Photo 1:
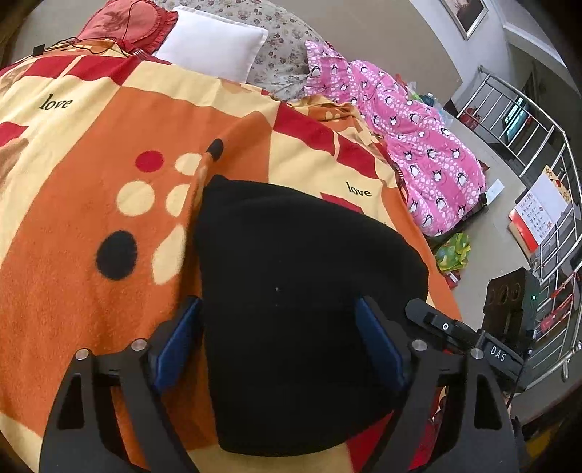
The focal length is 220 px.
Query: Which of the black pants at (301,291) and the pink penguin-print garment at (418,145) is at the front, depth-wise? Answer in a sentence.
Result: When the black pants at (301,291) and the pink penguin-print garment at (418,145) are compared by distance to the camera, the closer is the black pants.
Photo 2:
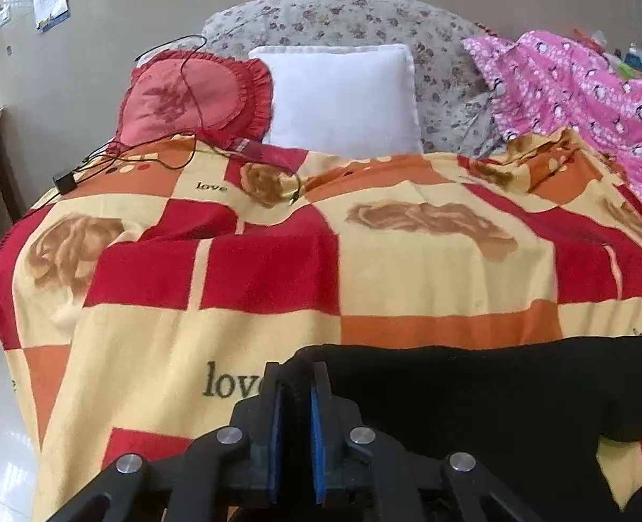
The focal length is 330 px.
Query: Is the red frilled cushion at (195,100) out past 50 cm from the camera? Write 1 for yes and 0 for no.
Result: 1
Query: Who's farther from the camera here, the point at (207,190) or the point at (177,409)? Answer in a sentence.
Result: Of the two, the point at (207,190) and the point at (177,409), the farther is the point at (207,190).
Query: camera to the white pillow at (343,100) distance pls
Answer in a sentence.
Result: Seen from the camera, the white pillow at (343,100) lies at a depth of 66.5 cm.
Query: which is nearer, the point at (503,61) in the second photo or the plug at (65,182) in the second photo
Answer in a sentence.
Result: Between the point at (503,61) in the second photo and the plug at (65,182) in the second photo, the one that comes first in depth is the plug at (65,182) in the second photo.
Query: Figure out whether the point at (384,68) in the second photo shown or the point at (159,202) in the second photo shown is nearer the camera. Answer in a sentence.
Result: Of the two, the point at (159,202) in the second photo shown and the point at (384,68) in the second photo shown, the one nearest the camera is the point at (159,202) in the second photo shown.
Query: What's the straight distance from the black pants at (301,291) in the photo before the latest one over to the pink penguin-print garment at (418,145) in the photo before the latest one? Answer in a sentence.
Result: The black pants at (301,291) in the photo before the latest one and the pink penguin-print garment at (418,145) in the photo before the latest one sit about 97.9 cm from each other.
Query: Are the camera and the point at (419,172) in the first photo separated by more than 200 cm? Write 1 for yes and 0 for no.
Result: 0
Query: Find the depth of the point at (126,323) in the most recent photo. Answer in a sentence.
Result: The depth of the point at (126,323) in the most recent photo is 22.6 cm.
